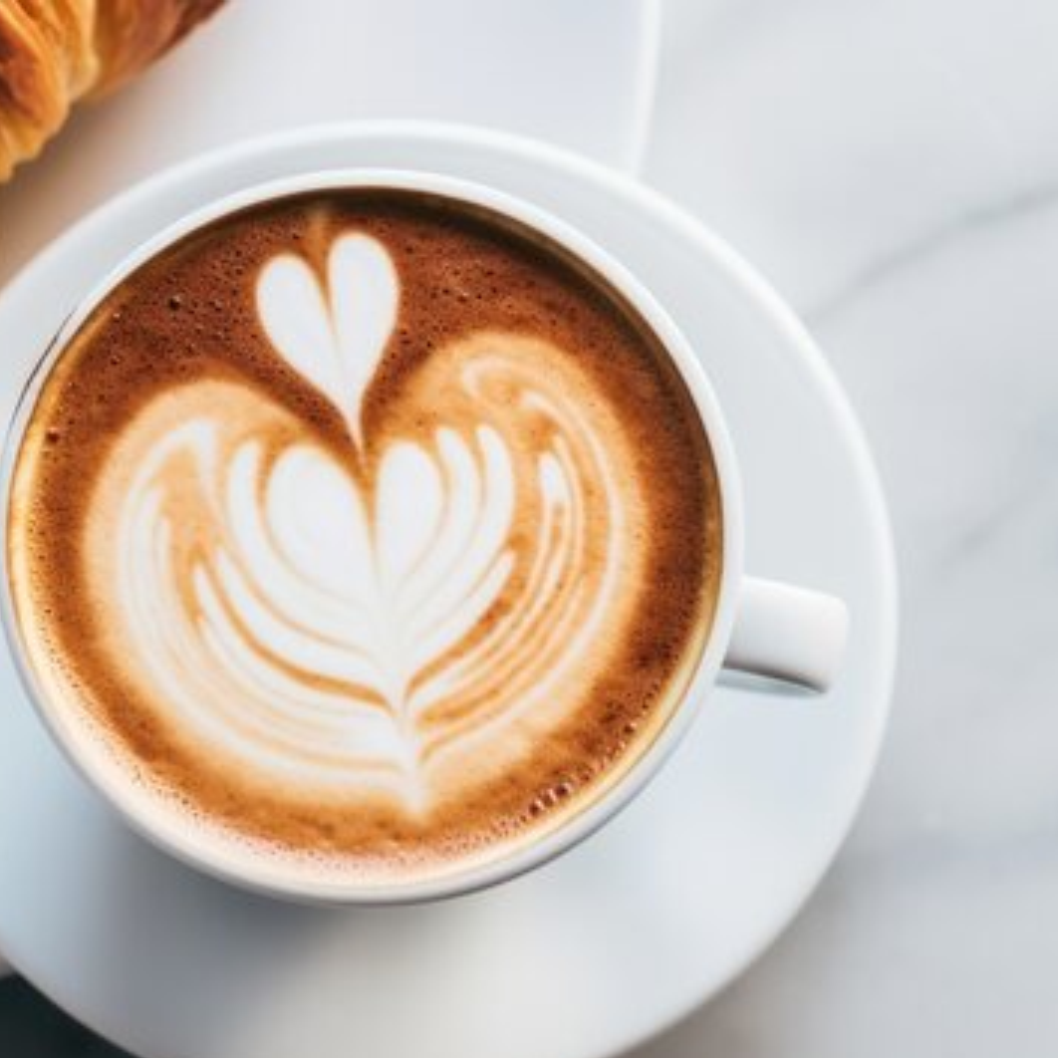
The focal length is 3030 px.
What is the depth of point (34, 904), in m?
0.438
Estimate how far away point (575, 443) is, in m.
0.413
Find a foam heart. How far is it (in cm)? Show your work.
Location: (363, 545)
Edge pixels: (141, 664), (590, 425)
Span in pixels = √((590 - 141)² + (664 - 425)²) = 509 px
Real span ≈ 6.9 cm
Distance = focal length × real span / span in pixels = 3030 × 6.9 / 509 = 41.1 cm
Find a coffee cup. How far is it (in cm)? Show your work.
Location: (378, 542)
Edge pixels: (1, 476), (844, 620)
Span in pixels = √((844 - 1)² + (620 - 476)²) = 855 px
Real span ≈ 11.6 cm
Distance = focal length × real span / span in pixels = 3030 × 11.6 / 855 = 41.1 cm
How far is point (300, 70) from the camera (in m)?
0.478
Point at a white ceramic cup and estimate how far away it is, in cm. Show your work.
Location: (736, 626)
Edge pixels: (1, 614), (832, 596)
Span in pixels = √((832 - 1)² + (614 - 596)²) = 831 px
Real span ≈ 11.2 cm
Distance = focal length × real span / span in pixels = 3030 × 11.2 / 831 = 40.8 cm
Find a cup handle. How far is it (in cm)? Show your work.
Location: (787, 635)
Edge pixels: (736, 620), (841, 650)
Span in pixels = √((841 - 736)² + (650 - 620)²) = 109 px
Real span ≈ 1.5 cm
Distance = focal length × real span / span in pixels = 3030 × 1.5 / 109 = 41.7 cm
